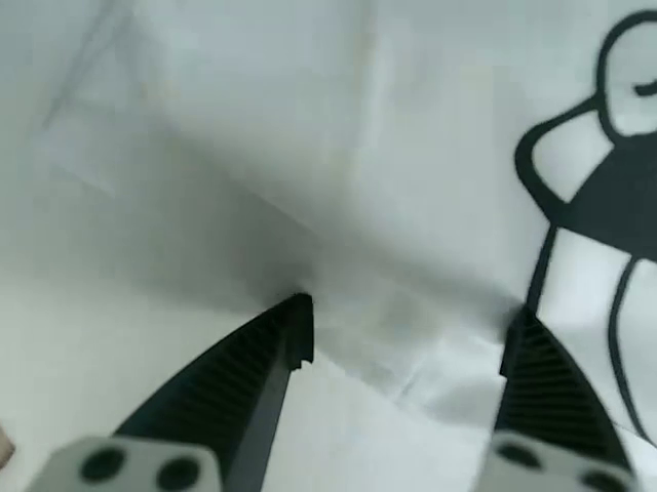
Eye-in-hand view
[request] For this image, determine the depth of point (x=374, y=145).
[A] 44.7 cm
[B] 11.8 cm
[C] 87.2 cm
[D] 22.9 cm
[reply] [B] 11.8 cm
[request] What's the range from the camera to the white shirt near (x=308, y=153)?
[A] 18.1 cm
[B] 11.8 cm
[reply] [B] 11.8 cm
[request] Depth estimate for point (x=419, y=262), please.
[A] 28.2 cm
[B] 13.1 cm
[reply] [B] 13.1 cm
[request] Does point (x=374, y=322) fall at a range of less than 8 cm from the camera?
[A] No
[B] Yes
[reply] [A] No
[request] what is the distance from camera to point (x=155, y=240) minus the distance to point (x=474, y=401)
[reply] -2.1 cm
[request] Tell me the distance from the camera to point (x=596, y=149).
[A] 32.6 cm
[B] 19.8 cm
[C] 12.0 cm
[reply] [C] 12.0 cm
